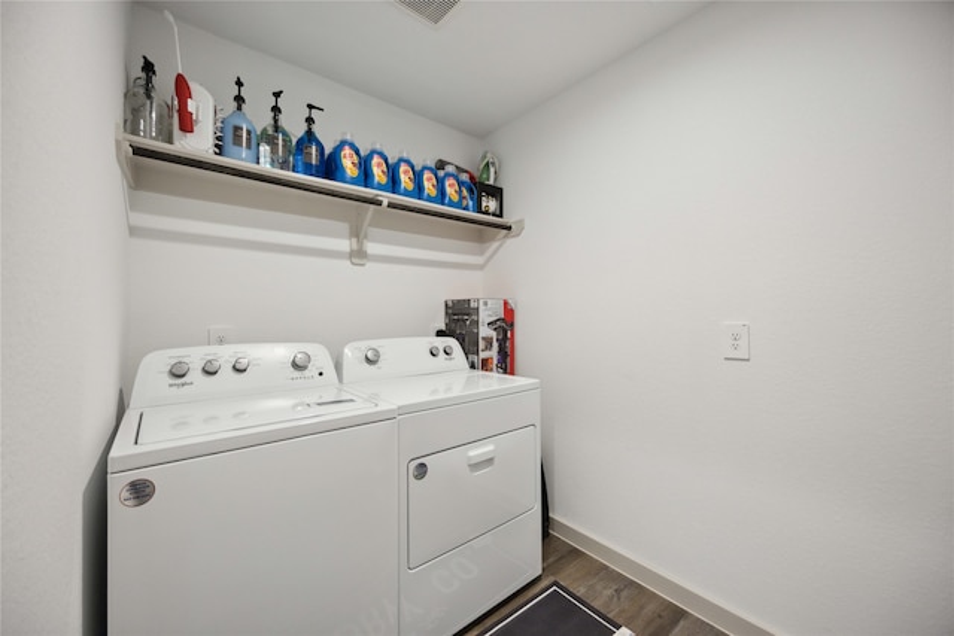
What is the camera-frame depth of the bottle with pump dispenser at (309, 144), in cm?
157.7
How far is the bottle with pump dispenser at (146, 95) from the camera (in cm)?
126.8
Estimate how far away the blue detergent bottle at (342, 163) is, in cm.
163.8
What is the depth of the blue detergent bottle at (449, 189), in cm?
200.0
